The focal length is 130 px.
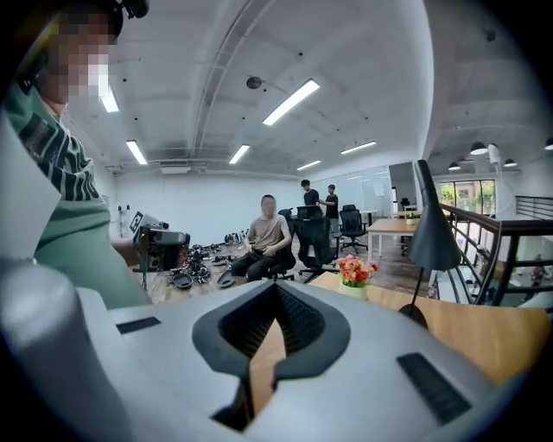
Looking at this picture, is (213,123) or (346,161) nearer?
(213,123)

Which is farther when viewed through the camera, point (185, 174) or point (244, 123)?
point (185, 174)

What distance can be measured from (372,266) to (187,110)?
11.904 ft

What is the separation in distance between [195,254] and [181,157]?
3074 millimetres

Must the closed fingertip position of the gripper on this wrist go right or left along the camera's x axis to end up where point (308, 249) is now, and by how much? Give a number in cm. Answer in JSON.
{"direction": "right", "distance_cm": 42.2}

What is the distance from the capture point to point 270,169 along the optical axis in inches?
219.86

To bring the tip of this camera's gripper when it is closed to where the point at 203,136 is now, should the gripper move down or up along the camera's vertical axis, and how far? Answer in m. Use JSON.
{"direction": "up", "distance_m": 2.276}

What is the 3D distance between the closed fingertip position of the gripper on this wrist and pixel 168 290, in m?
2.775

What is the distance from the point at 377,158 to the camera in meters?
3.847

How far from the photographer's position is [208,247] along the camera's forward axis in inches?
167.16

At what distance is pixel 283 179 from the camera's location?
6393mm

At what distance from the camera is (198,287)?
1870mm

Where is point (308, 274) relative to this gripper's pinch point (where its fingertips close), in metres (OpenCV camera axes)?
(0.549, 0.918, 1.985)

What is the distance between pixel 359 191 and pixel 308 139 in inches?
109.43

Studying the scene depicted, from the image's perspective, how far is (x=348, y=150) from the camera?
364.5 centimetres

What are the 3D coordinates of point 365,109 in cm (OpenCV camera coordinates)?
(245.6, -301.9, 255.4)

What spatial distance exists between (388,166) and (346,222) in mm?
2981

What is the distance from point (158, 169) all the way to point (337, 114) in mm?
5959

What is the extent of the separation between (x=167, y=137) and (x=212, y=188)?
233.2cm

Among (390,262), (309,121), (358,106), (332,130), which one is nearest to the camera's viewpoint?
(390,262)

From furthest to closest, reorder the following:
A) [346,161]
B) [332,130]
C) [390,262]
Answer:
[346,161], [332,130], [390,262]

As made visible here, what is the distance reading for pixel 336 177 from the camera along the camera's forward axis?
203.44 inches

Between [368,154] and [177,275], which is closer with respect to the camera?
[177,275]

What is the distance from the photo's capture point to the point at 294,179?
675.6cm

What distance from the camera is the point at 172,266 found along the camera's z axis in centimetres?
26.4

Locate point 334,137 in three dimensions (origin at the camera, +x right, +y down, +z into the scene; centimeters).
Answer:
(224.6, -313.7, 437.4)

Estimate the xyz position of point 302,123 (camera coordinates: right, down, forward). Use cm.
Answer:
(78.7, -288.7, 344.9)
